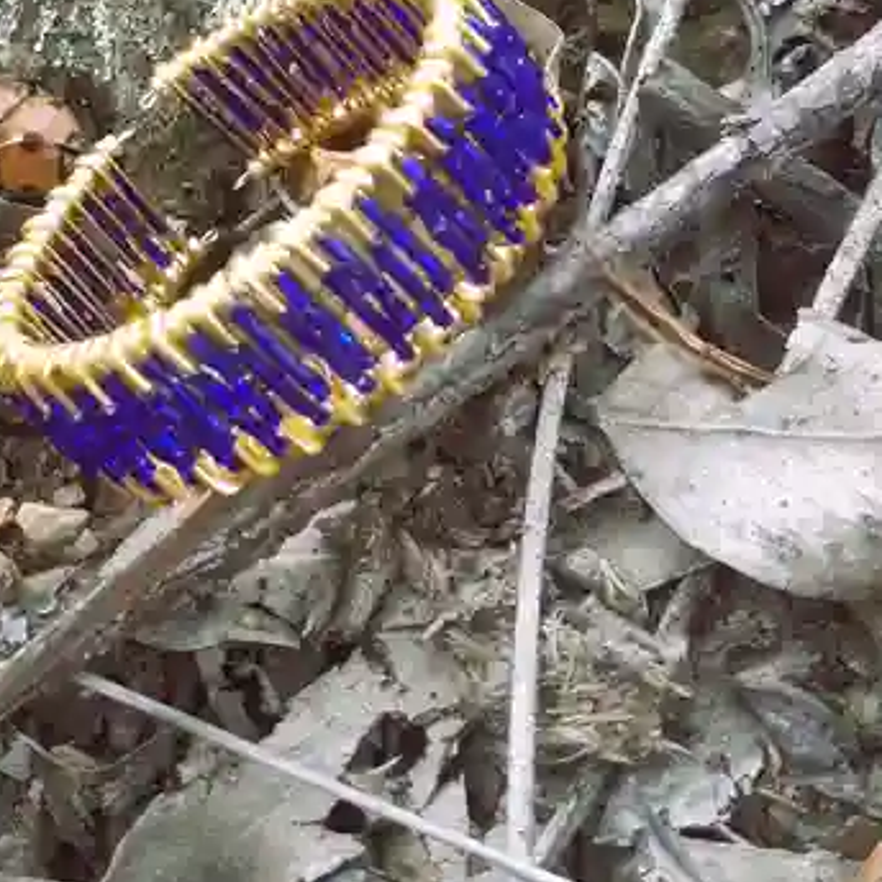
> Need to know how long the beaded bracelet is before moving on. Use centimetres.
6.3
